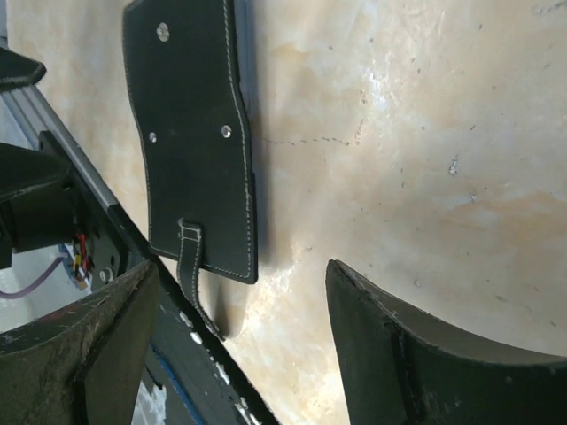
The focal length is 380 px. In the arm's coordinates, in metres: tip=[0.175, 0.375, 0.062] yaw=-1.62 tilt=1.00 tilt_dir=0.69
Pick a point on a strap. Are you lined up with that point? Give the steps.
Strap: at (190, 232)
Where the gripper would land if lowered vertically: (315, 245)
Offset right in the picture ≈ -0.079 m
Offset up in the picture ≈ -0.006 m (measured in the arm's xy plane; from this camera angle, the point appears above the landing spot)
Picture right, in the arm's axes = (cos(yaw), sin(yaw)) = (cos(-1.62), sin(-1.62)) = (-0.049, -0.999)
Picture up, in the arm's axes = (-sin(yaw), cos(yaw)) = (0.999, -0.049)
Move = offset right × picture right + offset up × picture up = -0.079 × (-0.049, -0.999) + (-0.006) × (0.999, -0.049) = (-0.002, 0.079) m
Goal = tip + move = (0.175, 0.375) + (-0.002, 0.079) = (0.173, 0.454) m
Distance to move = √((-0.002)² + 0.079²) = 0.079 m
Lined up (within 0.02 m)? 0.079 ≥ 0.02, so no
